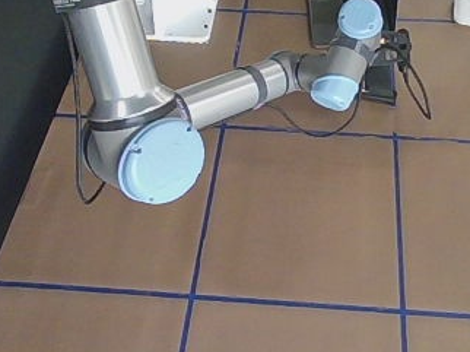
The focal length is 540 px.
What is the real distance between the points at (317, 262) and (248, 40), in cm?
63.8
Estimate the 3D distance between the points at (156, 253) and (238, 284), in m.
0.178
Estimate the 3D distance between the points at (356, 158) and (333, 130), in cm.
8.4
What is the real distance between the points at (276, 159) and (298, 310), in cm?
33.9
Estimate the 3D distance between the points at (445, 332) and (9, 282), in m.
0.830
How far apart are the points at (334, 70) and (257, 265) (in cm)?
41.0
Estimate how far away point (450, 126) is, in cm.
125.8
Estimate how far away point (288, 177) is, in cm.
117.3
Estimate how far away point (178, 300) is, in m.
1.019
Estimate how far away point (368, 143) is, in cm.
122.9
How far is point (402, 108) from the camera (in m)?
1.284
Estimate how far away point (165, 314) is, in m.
1.004
